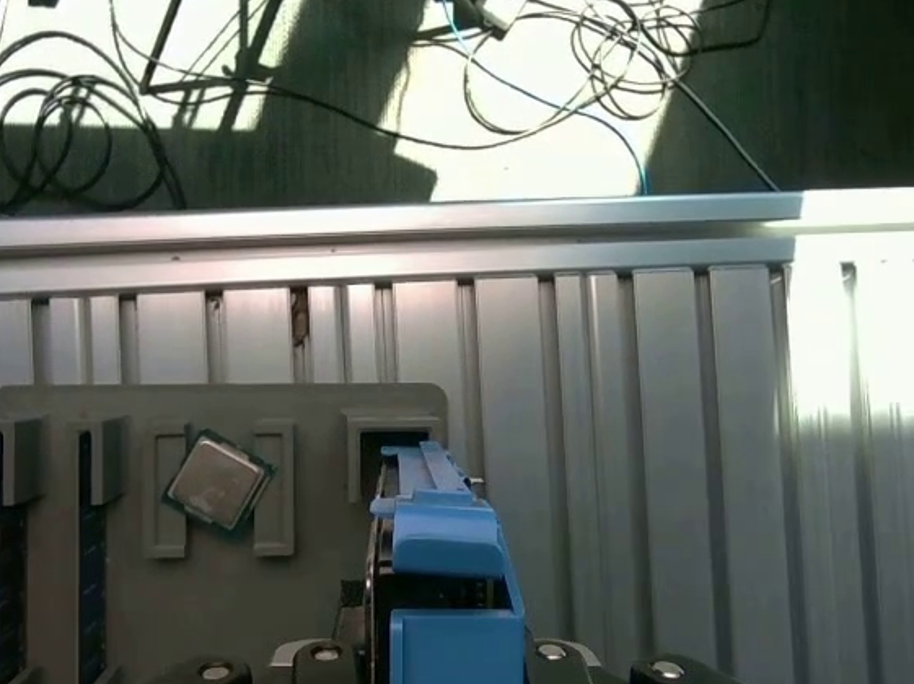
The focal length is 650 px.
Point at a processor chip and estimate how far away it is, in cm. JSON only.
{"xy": [220, 481], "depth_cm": 28.3}
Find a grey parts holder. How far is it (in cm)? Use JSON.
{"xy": [108, 587], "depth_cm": 28.7}
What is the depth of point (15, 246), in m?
0.297
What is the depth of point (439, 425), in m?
0.300
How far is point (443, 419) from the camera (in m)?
0.305
